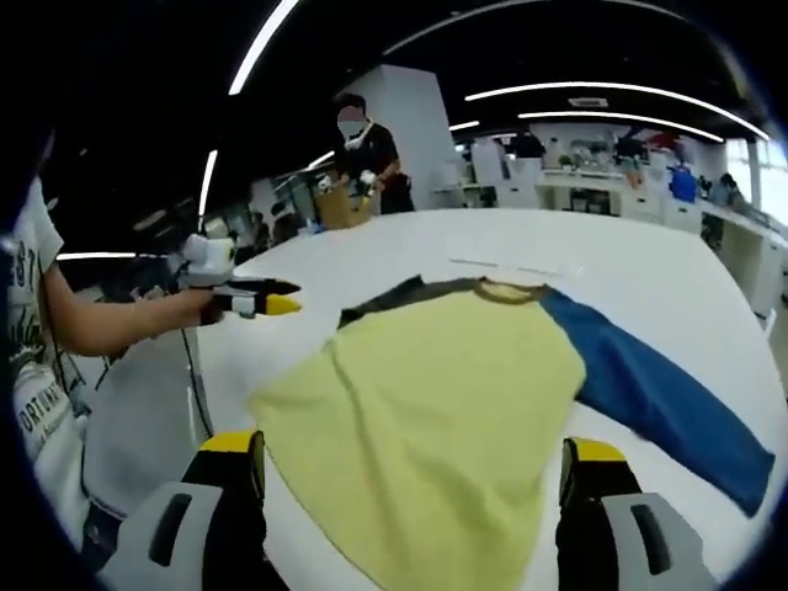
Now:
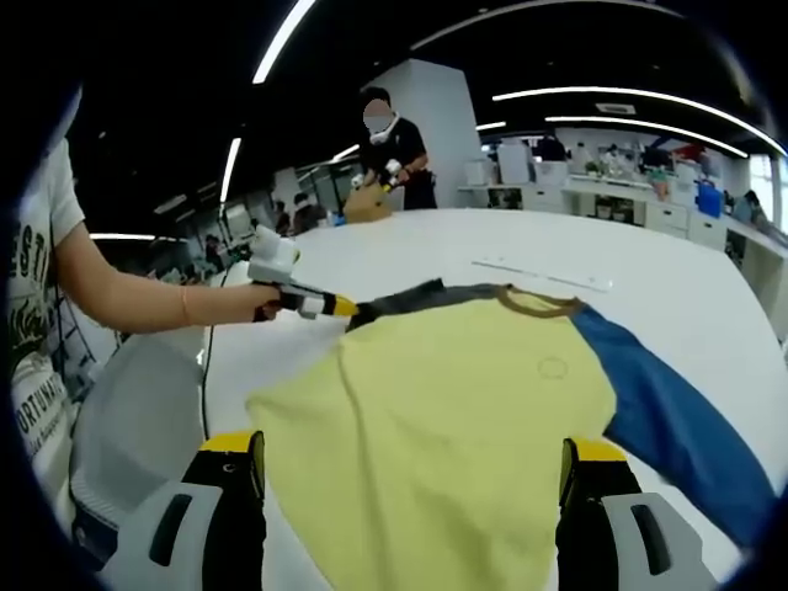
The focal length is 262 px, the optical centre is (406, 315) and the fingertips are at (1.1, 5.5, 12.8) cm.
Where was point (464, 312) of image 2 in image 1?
[443, 304]
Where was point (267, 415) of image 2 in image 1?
[269, 410]
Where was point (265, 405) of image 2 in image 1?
[266, 401]
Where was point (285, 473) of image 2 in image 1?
[293, 459]
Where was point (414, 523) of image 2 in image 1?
[418, 493]
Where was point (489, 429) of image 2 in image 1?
[475, 402]
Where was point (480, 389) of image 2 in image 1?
[462, 368]
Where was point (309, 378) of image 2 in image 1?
[306, 373]
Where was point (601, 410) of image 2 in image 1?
[572, 378]
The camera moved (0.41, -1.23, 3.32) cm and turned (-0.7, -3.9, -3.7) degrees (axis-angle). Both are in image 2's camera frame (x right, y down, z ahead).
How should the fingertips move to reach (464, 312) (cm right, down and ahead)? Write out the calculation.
In image 1: (443, 304)
Lens distortion: small
Without the rotation = (443, 304) rotated by (0.7, 3.9, 3.7) degrees = (462, 304)
Disparity in y = 304 - 312 = -8 px, too small to triangulate
Depth by eye ≈ 36.0 cm
Right of the camera ≈ 8.2 cm
Down from the camera ≈ -0.4 cm
Offset = (right, down, depth) - fingertips = (8.2, -0.4, 36.0) - (1.1, 5.5, 12.8) = (7.1, -5.9, 23.2) cm
Would closing now pinch that exact spot? no
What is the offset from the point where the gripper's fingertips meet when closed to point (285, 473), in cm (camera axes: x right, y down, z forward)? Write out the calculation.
In image 1: (293, 459)
Lens distortion: too large to triangulate
Depth by eye ≈ 19.6 cm
Right of the camera ≈ -11.5 cm
Down from the camera ≈ 15.0 cm
Offset = (right, down, depth) - fingertips = (-11.5, 15.0, 19.6) - (1.1, 5.5, 12.8) = (-12.6, 9.5, 6.8) cm
Would closing now pinch that exact spot? no
